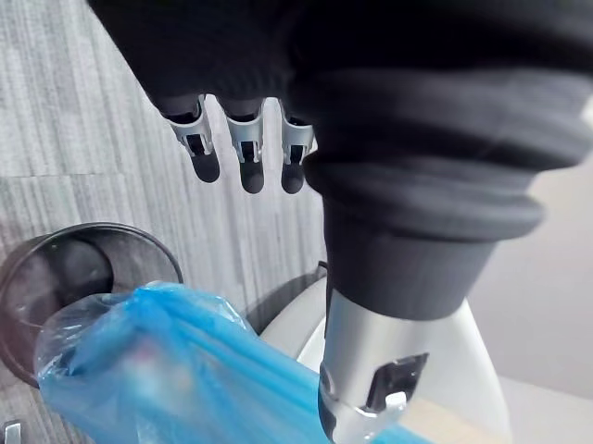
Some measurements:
What's the range from the camera to the spot at pixel (377, 244), in cm?
6.1 cm
Which is nearer to us in this shot, the spot at pixel (251, 117) or the spot at pixel (418, 357)?
The spot at pixel (418, 357)
Find the distance between the spot at pixel (385, 381) and the spot at pixel (377, 244). Use cm.
4.7 cm
how far away is the spot at pixel (305, 213) from the camera in this shot
Use cm.
100.5 cm
Say which is nearer to the lens: the spot at pixel (197, 53) or the spot at pixel (124, 277).
The spot at pixel (197, 53)
From the camera, how far is the spot at pixel (385, 381), in cm?
8.2 cm
